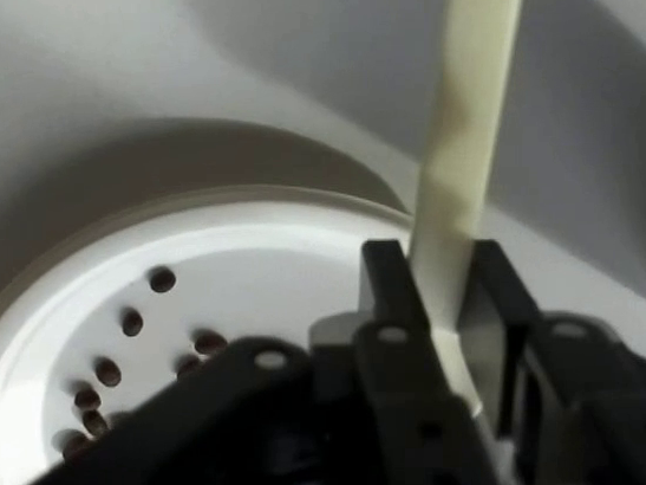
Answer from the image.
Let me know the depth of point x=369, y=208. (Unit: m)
Around 0.279m.

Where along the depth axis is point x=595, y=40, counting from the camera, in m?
The depth is 0.280m.

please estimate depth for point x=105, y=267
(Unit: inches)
That's 11.0in.

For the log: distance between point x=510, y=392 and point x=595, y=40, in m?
Close to 0.173m.

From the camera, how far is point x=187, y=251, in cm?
The depth is 28.7cm.

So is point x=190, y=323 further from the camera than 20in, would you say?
nope

